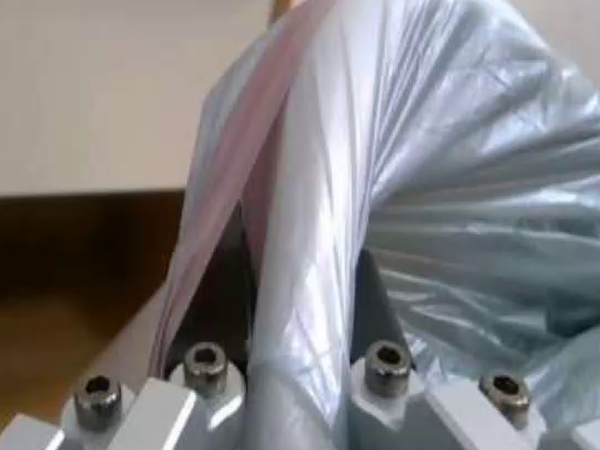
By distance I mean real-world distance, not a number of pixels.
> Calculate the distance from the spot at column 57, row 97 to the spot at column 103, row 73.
3 cm
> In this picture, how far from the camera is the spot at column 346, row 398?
10 cm
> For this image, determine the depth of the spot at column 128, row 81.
29 cm
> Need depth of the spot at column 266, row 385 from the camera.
10 cm
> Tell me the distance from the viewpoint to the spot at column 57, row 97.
27 cm
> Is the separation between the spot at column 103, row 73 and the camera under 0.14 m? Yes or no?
no
